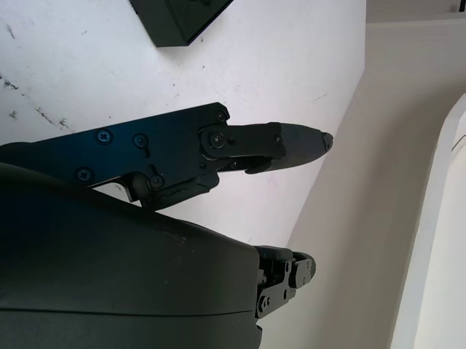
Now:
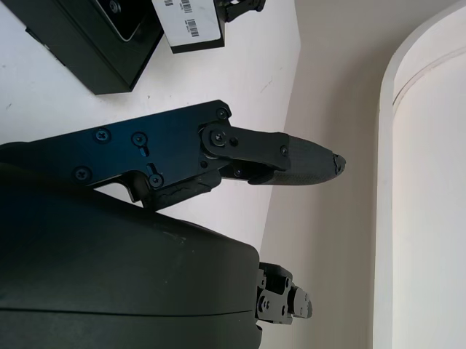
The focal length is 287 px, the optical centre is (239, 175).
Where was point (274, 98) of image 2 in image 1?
[326, 113]
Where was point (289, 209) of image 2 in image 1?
[319, 226]
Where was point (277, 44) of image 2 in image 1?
[339, 61]
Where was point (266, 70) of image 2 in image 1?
[323, 82]
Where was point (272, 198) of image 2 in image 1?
[304, 212]
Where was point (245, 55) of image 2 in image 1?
[305, 61]
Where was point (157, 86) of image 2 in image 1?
[213, 60]
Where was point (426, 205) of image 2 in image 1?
out of view
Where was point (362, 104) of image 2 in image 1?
[419, 137]
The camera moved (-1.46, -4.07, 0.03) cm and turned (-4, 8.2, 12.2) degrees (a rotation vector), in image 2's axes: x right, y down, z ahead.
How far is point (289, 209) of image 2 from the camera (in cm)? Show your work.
Match in image 1: (319, 226)
Lens distortion: small
With the camera's turn undone = (319, 226) rotated by (4, -8.2, -12.2) degrees = (282, 191)
Parallax in y = 191 − 209 = -18 px
Pixels from centre = 191 − 175 = 16 px
Depth = (focal length × move down − pixels from centre × move ahead) ÷ parallax = (287 × (-4.07) − 16 × 0.03) ÷ (-18) = (-1168.09 − 0.48) ÷ (-18) = -1168.57 ÷ (-18) = 64.9 cm
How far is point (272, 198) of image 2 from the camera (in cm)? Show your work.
Match in image 1: (304, 212)
Lens distortion: small
With the camera's turn undone = (304, 212) rotated by (4, -8.2, -12.2) degrees = (266, 181)
Parallax in y = 181 − 198 = -17 px
Pixels from centre = 181 − 175 = 6 px
Depth = (focal length × move down − pixels from centre × move ahead) ÷ parallax = (287 × (-4.07) − 6 × 0.03) ÷ (-17) = (-1168.09 − 0.18) ÷ (-17) = -1168.27 ÷ (-17) = 68.7 cm
